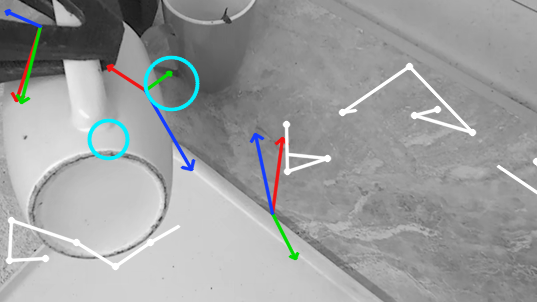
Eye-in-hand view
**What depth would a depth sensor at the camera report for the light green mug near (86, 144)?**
Estimated at 15.1 centimeters.

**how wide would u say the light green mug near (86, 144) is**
5.9 centimeters, roughly.

